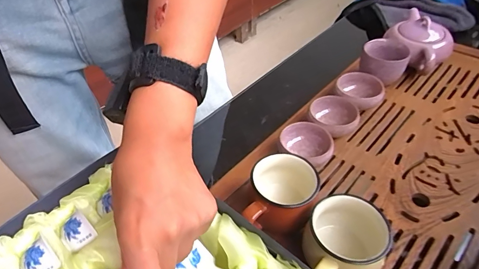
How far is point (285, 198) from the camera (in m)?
0.325
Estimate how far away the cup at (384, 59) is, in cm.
49.9
